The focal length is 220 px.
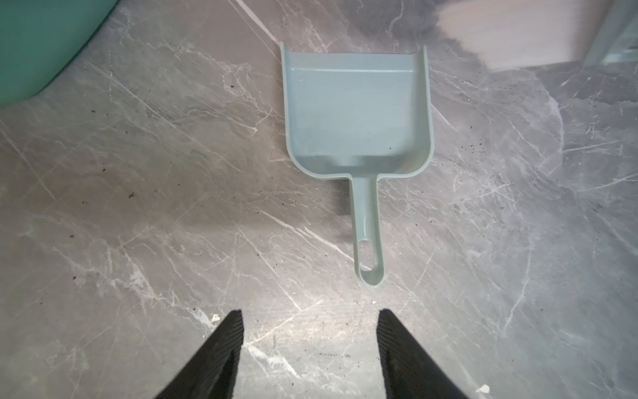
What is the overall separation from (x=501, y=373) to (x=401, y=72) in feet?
0.91

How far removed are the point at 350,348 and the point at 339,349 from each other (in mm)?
10

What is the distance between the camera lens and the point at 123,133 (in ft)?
0.61

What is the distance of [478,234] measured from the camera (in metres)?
0.21

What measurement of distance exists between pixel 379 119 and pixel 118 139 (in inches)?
8.89

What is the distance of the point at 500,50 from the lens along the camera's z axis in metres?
0.22

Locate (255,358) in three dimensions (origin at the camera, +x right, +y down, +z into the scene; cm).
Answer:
(-4.7, 12.9, 18.8)

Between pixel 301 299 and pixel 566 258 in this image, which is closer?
pixel 301 299

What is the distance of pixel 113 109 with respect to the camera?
187mm

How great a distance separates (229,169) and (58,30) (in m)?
0.15

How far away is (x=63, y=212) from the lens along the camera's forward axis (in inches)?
7.12

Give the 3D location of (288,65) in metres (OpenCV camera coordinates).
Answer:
(-0.020, -0.110, 0.201)

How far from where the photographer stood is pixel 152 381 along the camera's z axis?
7.14 inches

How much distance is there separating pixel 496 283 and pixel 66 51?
411 mm

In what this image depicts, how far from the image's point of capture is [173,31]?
194 mm

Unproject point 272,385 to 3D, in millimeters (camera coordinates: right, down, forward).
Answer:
(-33, 150, 189)

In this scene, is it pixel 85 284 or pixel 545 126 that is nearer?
pixel 85 284

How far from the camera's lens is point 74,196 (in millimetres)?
182

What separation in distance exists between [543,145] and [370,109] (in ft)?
0.57

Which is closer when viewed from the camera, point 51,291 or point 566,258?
point 51,291

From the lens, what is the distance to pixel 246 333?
0.19m
